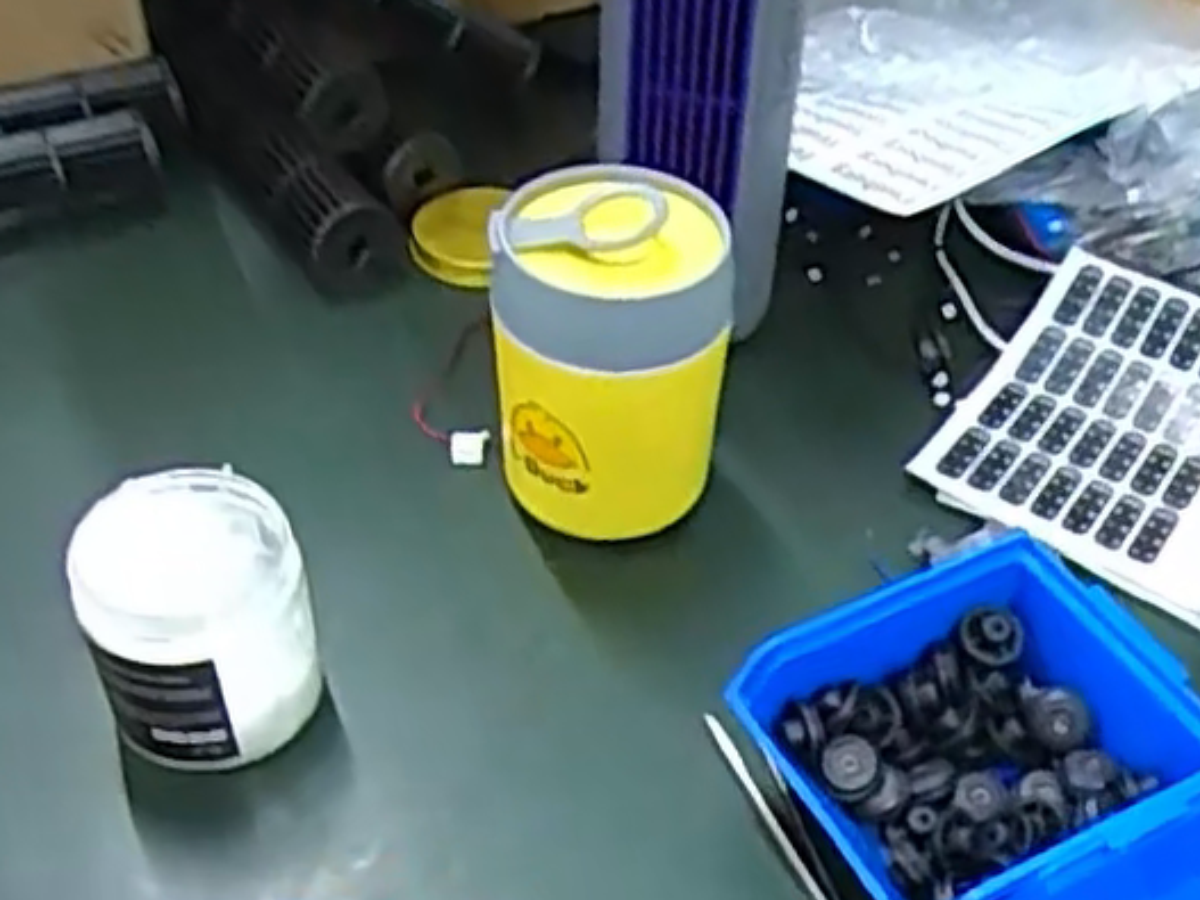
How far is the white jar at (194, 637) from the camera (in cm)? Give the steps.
Opposite edges: (194, 466), (194, 772)
True size ≈ 10.7 cm
Apparent size = 772 - 466 = 306 px
Focal length ≈ 1440 px
Distance = focal length × true size / apparent size = 1440 × 10.7 / 306 = 50.4 cm
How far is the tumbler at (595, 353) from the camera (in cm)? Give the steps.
Opposite edges: (607, 163), (619, 541)
True size ≈ 15.4 cm
Apparent size = √((619 - 607)² + (541 - 163)²) = 378 px
Distance = focal length × true size / apparent size = 1440 × 15.4 / 378 = 58.7 cm
